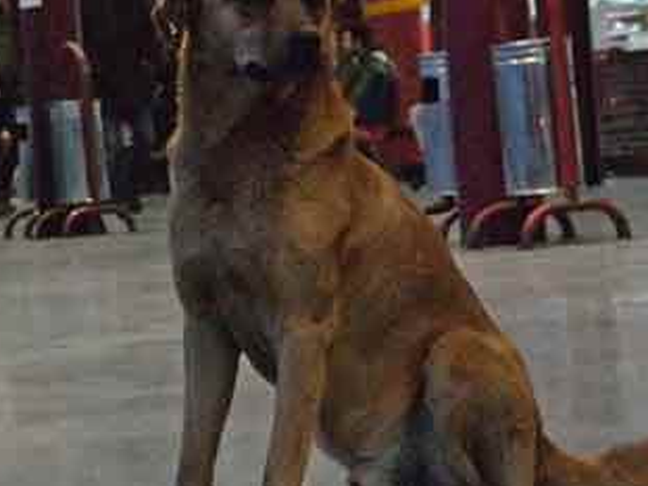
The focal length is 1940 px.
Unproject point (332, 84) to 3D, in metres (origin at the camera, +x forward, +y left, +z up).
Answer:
(3.36, -0.01, 0.27)

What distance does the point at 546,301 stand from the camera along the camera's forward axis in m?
7.04

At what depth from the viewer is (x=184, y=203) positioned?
3.32m

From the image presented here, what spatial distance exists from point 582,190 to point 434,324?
11708 mm

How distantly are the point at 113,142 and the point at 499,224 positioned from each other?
675 cm

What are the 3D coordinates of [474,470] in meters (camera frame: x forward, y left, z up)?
(3.42, -0.26, -0.40)

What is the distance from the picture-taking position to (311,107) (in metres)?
3.31

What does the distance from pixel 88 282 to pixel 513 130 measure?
2238 mm

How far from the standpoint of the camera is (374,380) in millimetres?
3373

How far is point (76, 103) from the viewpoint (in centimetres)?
1394

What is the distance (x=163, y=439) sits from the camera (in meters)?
4.62

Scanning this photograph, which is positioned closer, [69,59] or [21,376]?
[21,376]

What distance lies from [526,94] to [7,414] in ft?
16.2

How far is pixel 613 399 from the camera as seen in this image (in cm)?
474

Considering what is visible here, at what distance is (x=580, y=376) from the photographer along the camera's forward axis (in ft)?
16.9

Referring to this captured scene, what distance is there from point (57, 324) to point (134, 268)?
273 centimetres

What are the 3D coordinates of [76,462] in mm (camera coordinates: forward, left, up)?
(4389, 562, -496)

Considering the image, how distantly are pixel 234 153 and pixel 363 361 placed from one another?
425mm

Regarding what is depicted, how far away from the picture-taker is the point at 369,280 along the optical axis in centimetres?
338

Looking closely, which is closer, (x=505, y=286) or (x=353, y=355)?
(x=353, y=355)

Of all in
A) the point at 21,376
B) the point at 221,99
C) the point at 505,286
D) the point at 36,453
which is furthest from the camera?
the point at 505,286

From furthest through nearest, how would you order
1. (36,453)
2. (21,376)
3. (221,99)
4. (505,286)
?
(505,286) → (21,376) → (36,453) → (221,99)

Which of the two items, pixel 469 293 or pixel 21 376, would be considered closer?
pixel 469 293
